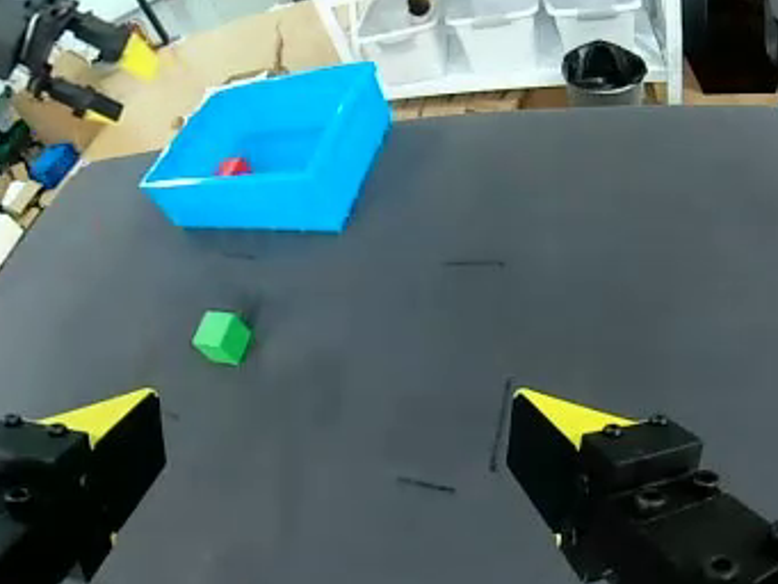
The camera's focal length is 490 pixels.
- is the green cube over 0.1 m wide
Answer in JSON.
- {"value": false}
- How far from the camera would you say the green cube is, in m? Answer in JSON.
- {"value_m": 0.348}
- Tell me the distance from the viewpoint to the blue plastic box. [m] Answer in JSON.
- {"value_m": 0.407}
